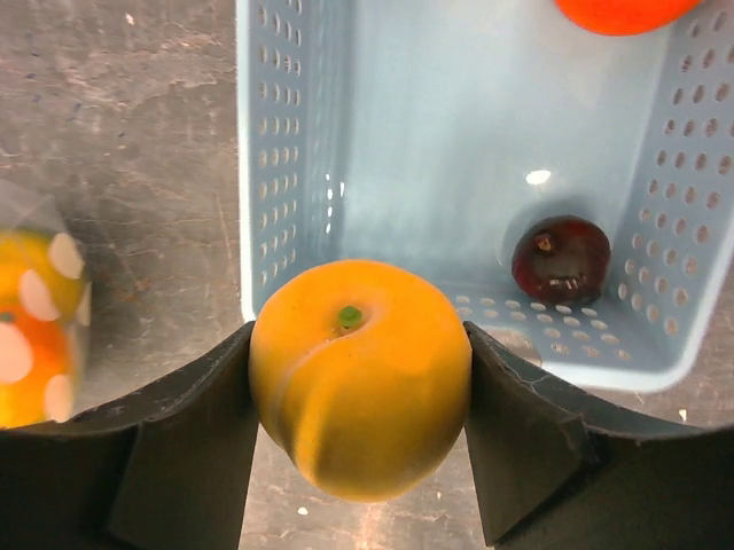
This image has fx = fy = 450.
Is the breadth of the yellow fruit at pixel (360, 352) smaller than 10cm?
Yes
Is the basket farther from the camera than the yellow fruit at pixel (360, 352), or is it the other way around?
The basket
